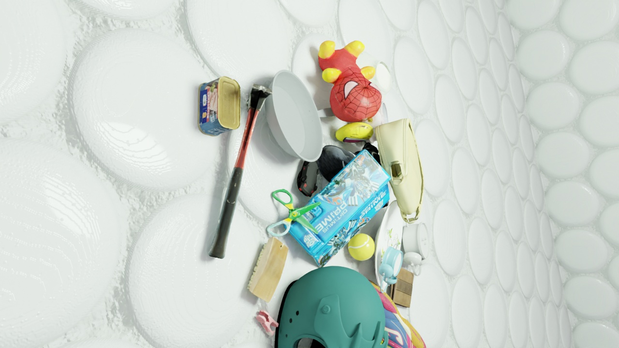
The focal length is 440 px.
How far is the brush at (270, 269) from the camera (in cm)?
85.3
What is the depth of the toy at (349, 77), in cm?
106.1
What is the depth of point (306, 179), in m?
0.963
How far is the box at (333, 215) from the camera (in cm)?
96.5
